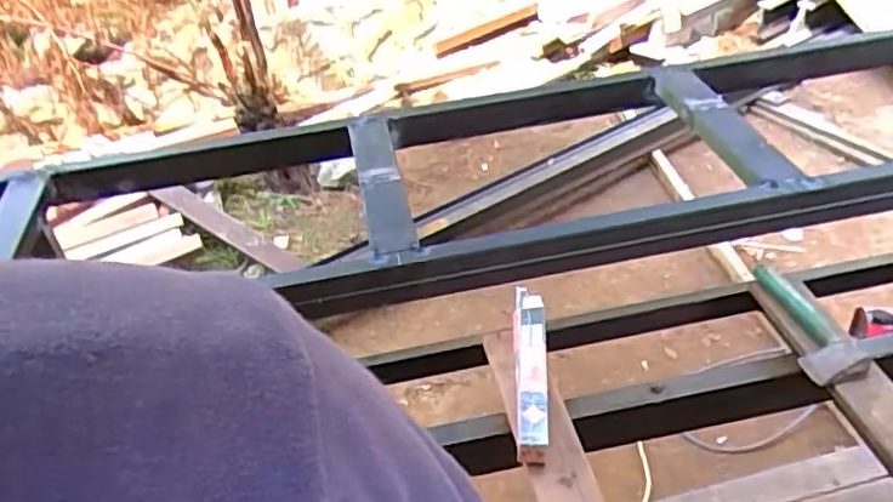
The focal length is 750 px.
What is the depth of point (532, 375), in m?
1.197
